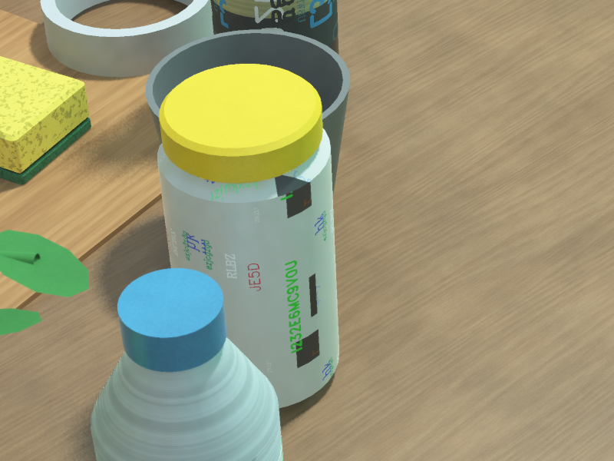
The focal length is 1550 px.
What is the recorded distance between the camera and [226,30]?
28.55 inches

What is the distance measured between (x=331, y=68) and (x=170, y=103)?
12.2 centimetres

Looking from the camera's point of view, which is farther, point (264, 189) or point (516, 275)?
point (516, 275)

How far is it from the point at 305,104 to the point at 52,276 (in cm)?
21.7

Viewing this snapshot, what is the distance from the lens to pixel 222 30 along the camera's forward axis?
0.728 m

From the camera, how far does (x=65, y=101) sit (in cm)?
73.6

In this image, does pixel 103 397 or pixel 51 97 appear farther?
pixel 51 97

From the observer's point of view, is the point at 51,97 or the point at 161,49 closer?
the point at 51,97

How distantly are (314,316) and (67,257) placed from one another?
23.5 cm

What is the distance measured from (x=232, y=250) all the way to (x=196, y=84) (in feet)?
0.204

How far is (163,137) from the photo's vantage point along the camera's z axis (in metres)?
0.545

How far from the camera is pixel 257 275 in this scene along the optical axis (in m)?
0.557

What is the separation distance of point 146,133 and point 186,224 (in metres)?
0.212

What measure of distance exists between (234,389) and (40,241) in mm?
103

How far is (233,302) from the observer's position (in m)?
0.565

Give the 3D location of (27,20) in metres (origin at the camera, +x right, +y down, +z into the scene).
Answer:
(-0.153, -0.115, 0.848)

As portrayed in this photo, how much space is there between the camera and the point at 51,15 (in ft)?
2.633

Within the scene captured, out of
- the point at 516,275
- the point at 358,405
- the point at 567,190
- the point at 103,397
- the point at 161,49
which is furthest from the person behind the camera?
the point at 161,49

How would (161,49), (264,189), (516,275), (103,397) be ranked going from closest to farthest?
1. (103,397)
2. (264,189)
3. (516,275)
4. (161,49)

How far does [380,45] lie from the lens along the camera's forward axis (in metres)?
0.816

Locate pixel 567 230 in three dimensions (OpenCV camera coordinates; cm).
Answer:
(11.5, 0.0, 68.7)

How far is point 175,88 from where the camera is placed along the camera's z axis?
55.9 centimetres

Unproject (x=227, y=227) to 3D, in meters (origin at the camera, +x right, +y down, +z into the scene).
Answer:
(-0.028, -0.001, 0.544)
